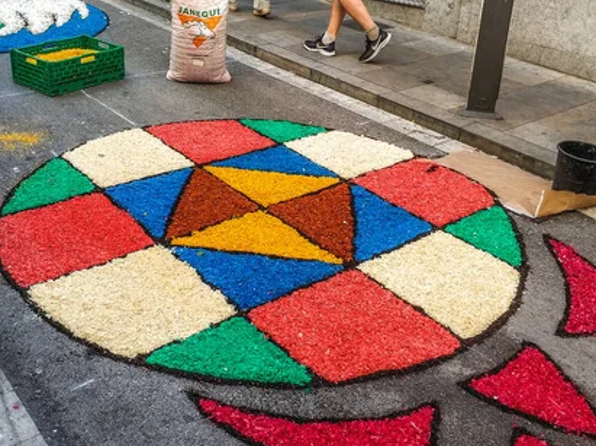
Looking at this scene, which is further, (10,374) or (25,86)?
(25,86)

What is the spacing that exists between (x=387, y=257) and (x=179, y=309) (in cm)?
130

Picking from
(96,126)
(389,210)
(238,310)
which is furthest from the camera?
(96,126)

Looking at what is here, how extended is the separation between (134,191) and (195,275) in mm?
1138

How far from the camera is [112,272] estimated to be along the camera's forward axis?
3849 millimetres

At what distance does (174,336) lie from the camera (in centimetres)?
340

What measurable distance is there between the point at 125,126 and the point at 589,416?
13.9ft

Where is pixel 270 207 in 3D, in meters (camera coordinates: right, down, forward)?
(-0.18, -0.10, 4.64)

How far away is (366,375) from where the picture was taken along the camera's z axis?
325cm

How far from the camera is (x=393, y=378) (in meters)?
3.26

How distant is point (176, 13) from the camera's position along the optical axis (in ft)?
22.1

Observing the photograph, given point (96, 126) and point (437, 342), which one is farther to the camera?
point (96, 126)

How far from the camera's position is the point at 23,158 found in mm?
5232

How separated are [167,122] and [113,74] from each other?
1.31 metres

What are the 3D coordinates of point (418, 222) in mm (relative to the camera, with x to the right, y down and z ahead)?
(773, -5, 4619)

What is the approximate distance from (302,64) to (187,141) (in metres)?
2.48

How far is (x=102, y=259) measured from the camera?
396 centimetres

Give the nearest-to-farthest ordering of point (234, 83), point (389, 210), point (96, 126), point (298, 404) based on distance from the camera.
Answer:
point (298, 404), point (389, 210), point (96, 126), point (234, 83)

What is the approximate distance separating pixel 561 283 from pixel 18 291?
2.99 meters

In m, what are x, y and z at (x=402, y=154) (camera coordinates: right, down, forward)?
(0.83, -0.55, 5.71)

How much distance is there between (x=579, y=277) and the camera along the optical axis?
4.18 metres

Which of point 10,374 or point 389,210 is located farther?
point 389,210

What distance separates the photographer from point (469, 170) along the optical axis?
5502 mm
